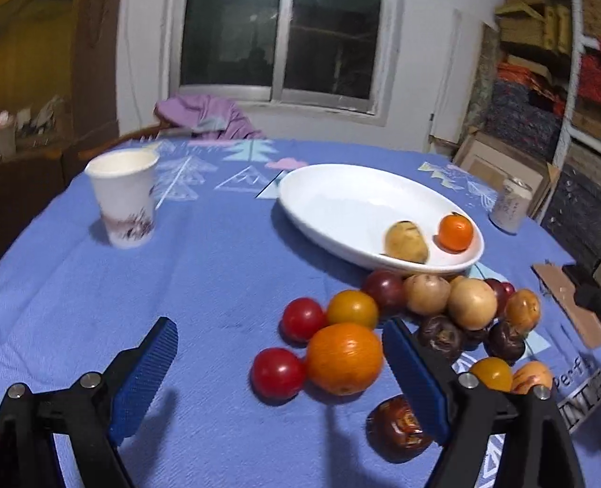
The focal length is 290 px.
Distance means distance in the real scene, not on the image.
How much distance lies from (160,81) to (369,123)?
107.4cm

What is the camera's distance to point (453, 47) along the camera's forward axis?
1.163 m

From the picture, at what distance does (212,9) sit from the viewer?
1051 mm

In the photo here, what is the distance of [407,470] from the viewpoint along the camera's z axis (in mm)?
121

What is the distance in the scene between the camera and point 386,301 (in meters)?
0.206

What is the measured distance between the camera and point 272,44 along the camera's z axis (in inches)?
47.64

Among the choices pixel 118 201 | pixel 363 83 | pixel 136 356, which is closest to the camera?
pixel 136 356

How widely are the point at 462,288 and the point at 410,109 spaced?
4.907 ft

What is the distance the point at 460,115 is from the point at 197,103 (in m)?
1.422

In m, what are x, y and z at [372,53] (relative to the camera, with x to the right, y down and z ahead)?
(0.412, -1.032, 1.295)

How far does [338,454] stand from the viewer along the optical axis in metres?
0.129

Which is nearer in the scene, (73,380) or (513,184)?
(73,380)

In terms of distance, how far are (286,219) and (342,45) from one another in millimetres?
1395

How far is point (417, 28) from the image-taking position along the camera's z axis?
1.122 metres

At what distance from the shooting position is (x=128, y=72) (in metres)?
1.011

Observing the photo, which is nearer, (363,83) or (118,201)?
(118,201)

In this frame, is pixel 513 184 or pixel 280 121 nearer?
pixel 513 184

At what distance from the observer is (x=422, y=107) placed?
138.6 cm

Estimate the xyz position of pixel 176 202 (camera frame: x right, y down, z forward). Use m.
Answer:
(-0.155, -0.052, 0.337)

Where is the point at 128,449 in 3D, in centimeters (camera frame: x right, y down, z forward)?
(-9.0, 11.2, 10.6)

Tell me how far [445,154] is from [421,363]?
1.784 m

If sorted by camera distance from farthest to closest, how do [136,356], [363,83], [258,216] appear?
[363,83] > [258,216] > [136,356]

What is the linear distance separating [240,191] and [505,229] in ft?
1.456
